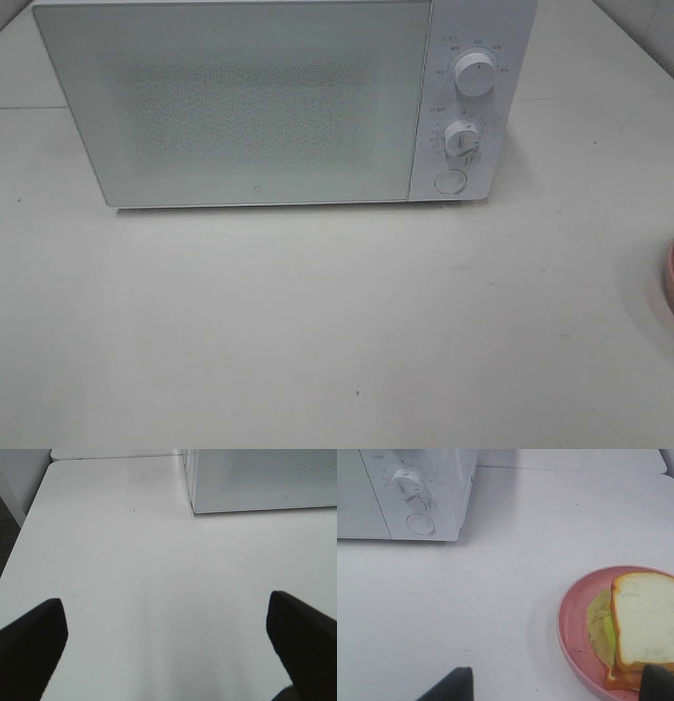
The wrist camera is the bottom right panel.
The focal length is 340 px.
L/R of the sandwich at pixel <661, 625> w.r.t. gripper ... Right.
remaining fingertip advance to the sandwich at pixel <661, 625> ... 9.6 inches.
